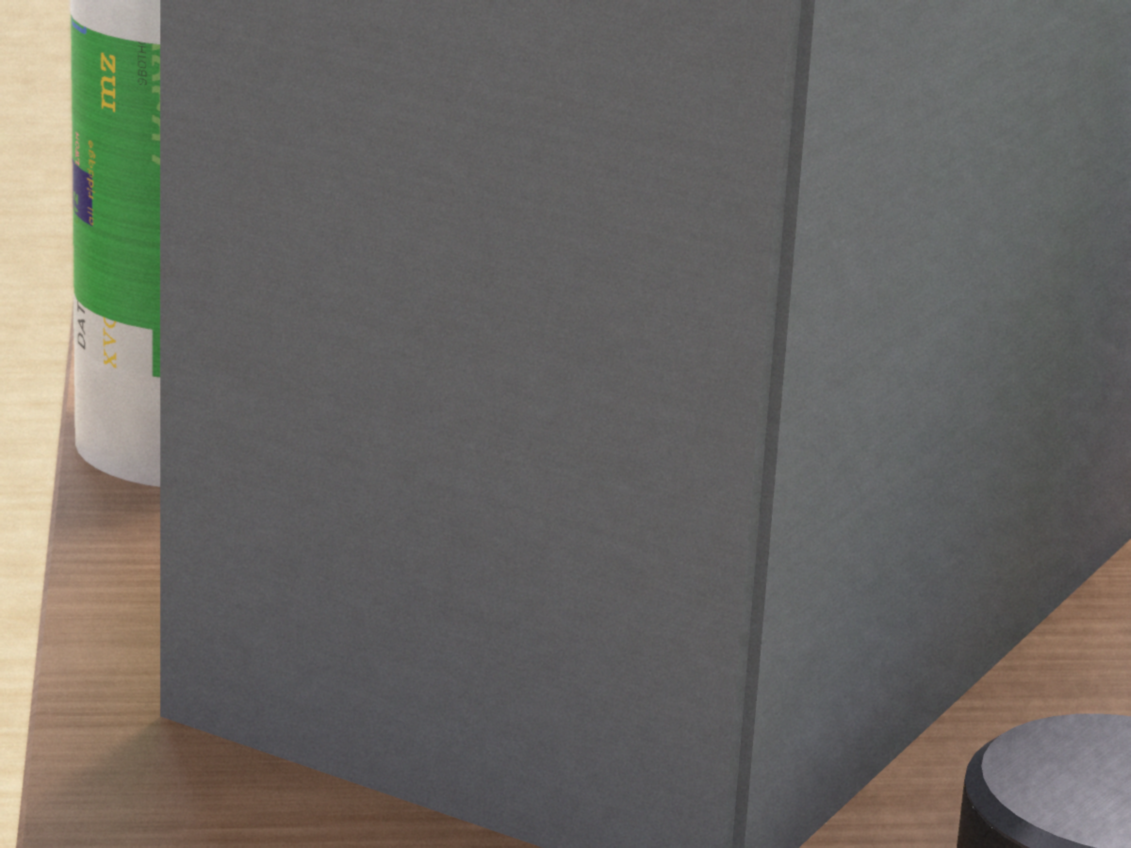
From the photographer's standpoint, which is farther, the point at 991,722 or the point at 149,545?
the point at 149,545

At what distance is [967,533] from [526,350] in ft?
0.58

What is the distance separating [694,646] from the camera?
0.76 meters

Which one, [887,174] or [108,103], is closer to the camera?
[887,174]

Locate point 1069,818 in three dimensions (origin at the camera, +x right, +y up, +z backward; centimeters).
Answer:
(12.9, -10.1, -76.3)

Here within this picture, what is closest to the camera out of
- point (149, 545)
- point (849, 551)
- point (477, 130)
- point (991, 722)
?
point (477, 130)

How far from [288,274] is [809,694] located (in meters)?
0.18

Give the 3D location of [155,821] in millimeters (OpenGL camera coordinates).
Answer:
(-111, -108, -808)

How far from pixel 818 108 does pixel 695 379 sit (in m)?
0.07

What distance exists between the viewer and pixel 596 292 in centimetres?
74.3

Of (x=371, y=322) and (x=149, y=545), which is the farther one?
(x=149, y=545)

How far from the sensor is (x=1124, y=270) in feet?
3.10

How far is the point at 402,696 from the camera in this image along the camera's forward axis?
0.81m

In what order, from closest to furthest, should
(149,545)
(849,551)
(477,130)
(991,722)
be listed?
1. (477,130)
2. (849,551)
3. (991,722)
4. (149,545)

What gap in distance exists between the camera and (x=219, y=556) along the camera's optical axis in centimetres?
83.4

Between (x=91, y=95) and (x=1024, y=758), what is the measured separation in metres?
0.39

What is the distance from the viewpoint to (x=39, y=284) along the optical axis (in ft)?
12.07

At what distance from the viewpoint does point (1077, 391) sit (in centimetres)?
93.1

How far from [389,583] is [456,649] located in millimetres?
26

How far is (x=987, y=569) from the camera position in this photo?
89.5cm

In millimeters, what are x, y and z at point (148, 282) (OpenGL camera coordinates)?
(-139, 47, -992)

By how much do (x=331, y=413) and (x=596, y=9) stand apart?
0.470ft

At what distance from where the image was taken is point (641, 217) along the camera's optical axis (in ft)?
2.39
